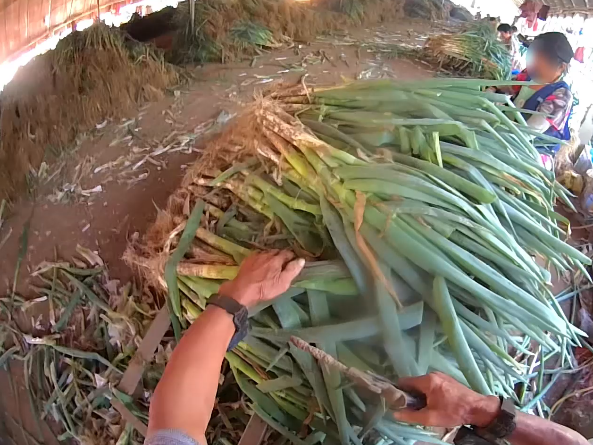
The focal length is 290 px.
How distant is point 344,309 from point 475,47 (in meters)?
3.838

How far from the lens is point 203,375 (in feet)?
1.035

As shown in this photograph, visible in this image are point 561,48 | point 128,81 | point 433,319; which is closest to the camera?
point 433,319

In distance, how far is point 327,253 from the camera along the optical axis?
1.959ft

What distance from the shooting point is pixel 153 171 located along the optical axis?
1579 mm

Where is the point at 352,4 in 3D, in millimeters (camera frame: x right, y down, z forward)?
(934, -5096, 5305)

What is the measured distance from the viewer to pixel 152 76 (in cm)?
224.2

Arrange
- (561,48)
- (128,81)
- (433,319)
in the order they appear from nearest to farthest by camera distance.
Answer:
1. (433,319)
2. (561,48)
3. (128,81)

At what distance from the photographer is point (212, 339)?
35.3cm

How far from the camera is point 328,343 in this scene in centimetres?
47.3

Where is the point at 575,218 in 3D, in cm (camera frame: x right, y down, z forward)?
(155.7, -1.2, 107.8)

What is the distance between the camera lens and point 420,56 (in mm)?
3453

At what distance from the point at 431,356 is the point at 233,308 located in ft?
1.182

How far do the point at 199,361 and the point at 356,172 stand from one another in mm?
411

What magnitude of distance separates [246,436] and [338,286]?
38.7cm

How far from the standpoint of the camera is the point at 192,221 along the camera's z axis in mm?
698

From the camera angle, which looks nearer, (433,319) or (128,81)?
(433,319)

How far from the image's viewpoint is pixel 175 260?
24.89 inches

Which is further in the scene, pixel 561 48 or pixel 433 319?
pixel 561 48

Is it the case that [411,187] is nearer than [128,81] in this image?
Yes

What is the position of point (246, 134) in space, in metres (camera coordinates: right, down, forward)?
(-0.145, -0.235, 0.764)

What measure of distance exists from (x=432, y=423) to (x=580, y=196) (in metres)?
1.815

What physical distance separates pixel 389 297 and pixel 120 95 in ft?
9.340
